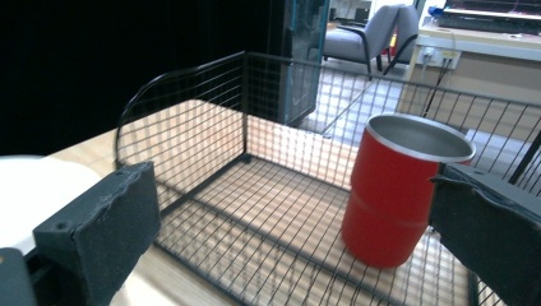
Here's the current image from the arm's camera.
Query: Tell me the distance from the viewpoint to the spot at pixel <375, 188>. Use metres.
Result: 0.231 metres
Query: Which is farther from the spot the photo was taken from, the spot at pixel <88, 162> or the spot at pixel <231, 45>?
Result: the spot at pixel <231, 45>
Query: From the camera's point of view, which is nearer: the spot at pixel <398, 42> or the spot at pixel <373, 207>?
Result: the spot at pixel <373, 207>
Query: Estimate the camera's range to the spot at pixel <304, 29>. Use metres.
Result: 1.649 metres
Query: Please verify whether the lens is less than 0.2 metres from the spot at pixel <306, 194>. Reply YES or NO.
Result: NO
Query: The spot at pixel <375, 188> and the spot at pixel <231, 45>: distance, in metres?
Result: 1.402 metres
